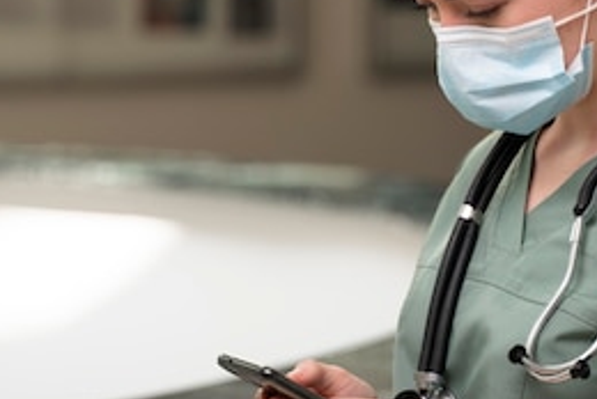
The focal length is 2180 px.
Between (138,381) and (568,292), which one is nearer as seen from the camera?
(568,292)

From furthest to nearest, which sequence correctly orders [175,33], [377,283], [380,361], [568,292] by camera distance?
[175,33], [377,283], [380,361], [568,292]

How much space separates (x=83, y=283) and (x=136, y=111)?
4.16m

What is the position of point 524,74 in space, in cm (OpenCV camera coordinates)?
(21, -12, 201)

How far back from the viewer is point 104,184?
5.86 metres

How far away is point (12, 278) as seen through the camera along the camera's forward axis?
5790mm

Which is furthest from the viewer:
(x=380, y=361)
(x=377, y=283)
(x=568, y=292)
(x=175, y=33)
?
(x=175, y=33)

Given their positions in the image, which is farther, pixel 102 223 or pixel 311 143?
pixel 311 143

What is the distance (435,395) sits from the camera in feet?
7.07

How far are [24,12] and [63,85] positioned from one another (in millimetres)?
367

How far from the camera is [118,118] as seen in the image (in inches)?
383

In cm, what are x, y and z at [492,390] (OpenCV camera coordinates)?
(19, 18, 210)

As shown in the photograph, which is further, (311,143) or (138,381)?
(311,143)

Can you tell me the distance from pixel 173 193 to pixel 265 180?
9.6 inches

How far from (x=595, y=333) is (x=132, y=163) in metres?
3.98

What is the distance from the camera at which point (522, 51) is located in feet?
6.60

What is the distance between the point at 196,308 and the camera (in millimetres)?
5469

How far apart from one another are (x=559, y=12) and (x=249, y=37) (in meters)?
8.03

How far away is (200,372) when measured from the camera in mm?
5372

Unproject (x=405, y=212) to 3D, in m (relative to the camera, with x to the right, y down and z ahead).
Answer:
(0.26, 0.03, 5.34)

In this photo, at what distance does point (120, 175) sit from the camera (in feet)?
19.2

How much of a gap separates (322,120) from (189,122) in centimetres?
68

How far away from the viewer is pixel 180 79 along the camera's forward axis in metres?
9.86
